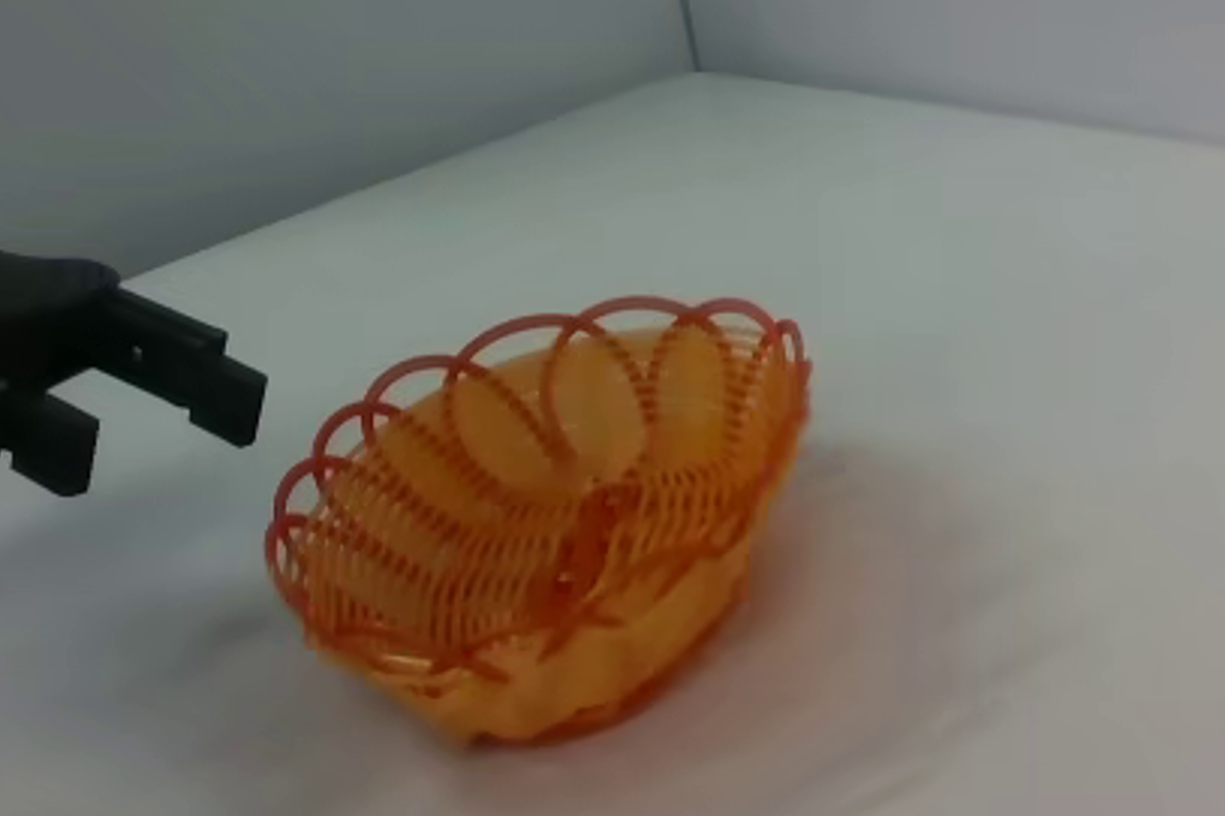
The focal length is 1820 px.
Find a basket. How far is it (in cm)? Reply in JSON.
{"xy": [516, 549], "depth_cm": 48.5}
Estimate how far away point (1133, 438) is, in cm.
48.1
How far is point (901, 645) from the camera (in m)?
0.420
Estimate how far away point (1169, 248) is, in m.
0.589
